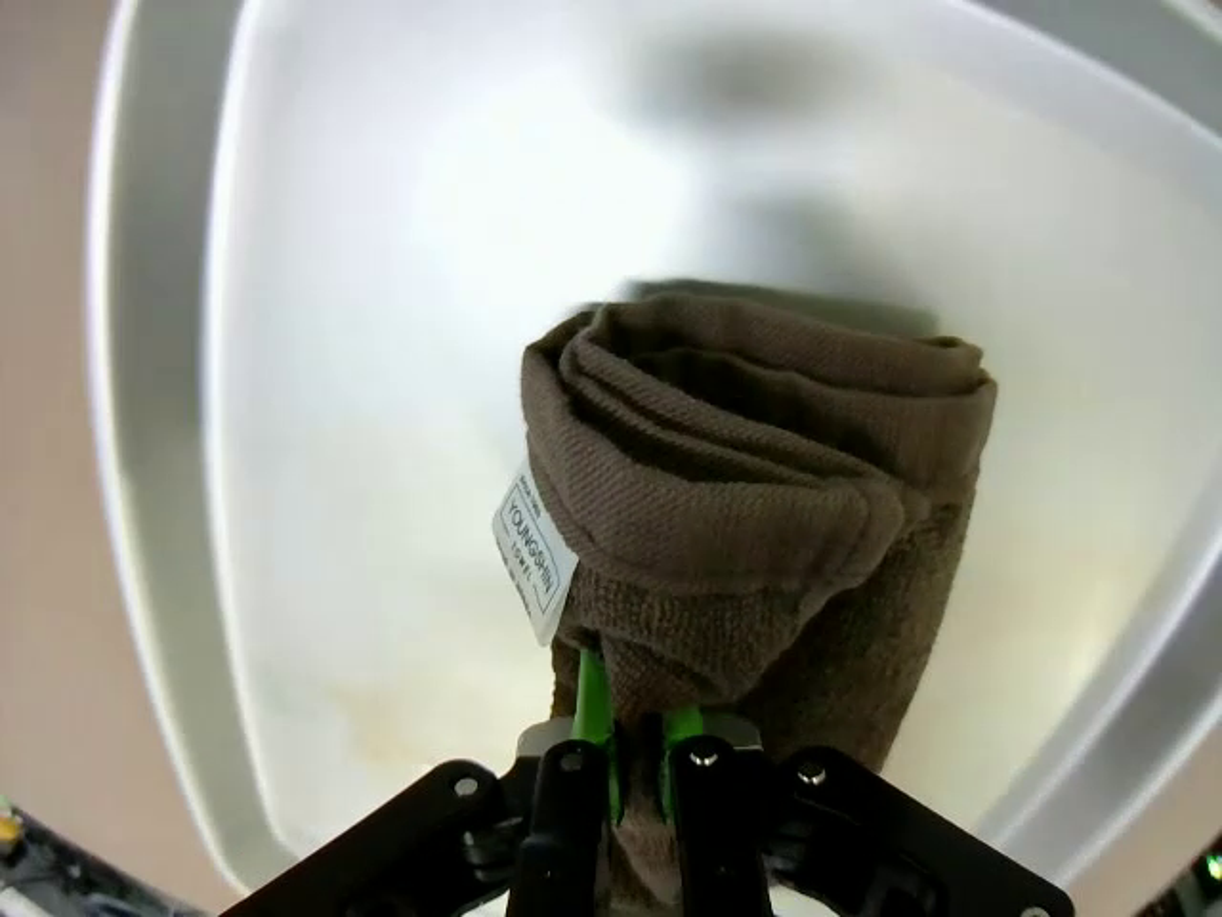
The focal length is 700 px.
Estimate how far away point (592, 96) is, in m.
0.114
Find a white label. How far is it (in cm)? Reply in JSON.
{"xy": [541, 564], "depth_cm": 12.8}
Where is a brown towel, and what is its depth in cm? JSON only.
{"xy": [757, 469], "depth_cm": 10.8}
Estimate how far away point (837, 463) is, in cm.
10.9
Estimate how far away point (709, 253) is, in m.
0.125
